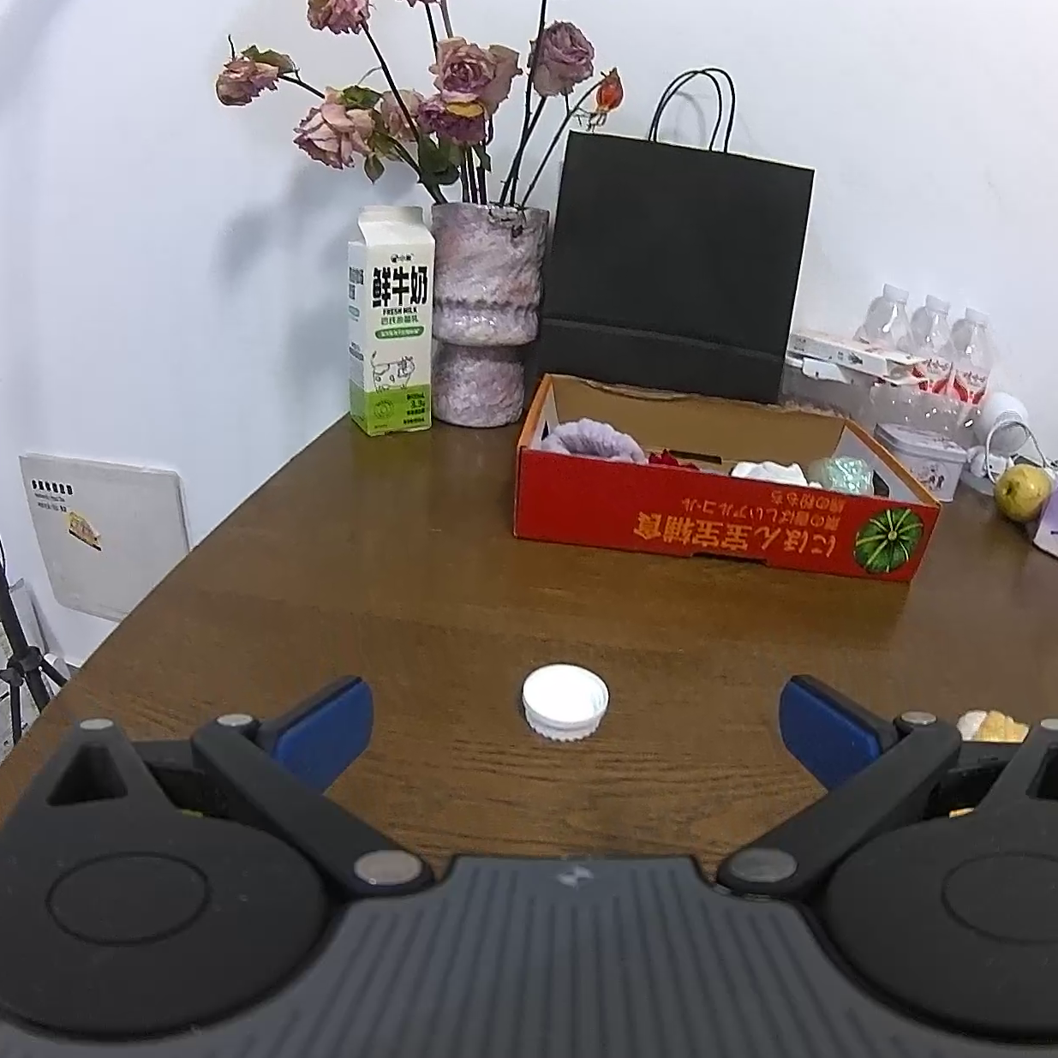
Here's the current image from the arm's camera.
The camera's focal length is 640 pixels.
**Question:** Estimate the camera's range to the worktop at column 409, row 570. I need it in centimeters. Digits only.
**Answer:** 40.9

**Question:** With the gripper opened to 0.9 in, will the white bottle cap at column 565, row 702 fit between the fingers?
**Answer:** no

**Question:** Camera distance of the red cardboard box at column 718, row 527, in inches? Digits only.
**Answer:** 17.6

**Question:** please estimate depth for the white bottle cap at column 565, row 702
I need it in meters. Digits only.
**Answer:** 0.291

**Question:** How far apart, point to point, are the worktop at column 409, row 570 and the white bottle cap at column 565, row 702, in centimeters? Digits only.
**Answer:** 16.7

